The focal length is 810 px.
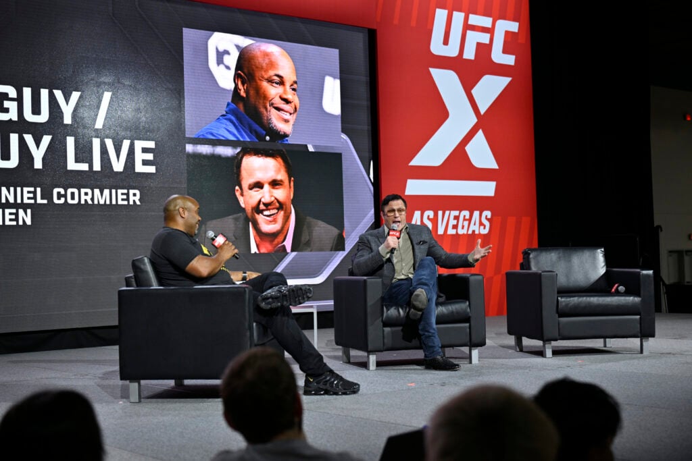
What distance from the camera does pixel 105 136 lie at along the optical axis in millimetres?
6840

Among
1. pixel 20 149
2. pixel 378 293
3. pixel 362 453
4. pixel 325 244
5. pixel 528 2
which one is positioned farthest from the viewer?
pixel 528 2

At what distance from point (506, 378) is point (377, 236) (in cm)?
138

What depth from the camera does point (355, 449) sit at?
2.95 meters

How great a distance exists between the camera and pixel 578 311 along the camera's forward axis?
557 centimetres

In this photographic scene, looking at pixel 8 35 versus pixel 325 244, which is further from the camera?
pixel 325 244

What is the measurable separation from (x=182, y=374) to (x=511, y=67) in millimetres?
6651

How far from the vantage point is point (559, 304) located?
5.58 metres

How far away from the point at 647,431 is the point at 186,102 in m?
5.25

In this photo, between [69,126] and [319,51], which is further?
[319,51]

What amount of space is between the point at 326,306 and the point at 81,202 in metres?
2.56

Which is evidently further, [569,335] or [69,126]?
[69,126]

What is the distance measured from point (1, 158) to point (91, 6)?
1.54 meters

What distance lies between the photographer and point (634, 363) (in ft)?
17.1

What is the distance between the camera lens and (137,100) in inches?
277

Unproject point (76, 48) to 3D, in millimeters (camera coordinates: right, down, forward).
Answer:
(-2254, -1523, 6766)

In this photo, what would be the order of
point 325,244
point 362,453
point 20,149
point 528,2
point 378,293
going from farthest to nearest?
point 528,2 > point 325,244 > point 20,149 > point 378,293 > point 362,453

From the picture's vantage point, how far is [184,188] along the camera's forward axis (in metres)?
7.23

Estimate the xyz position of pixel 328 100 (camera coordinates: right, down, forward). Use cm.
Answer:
(-18, -129, 806)

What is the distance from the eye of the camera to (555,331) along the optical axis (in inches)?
219

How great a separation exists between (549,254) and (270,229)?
2755 mm

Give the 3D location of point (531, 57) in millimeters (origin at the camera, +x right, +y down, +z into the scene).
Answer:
(2233, -2083, 9758)

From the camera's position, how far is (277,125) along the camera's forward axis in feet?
25.3
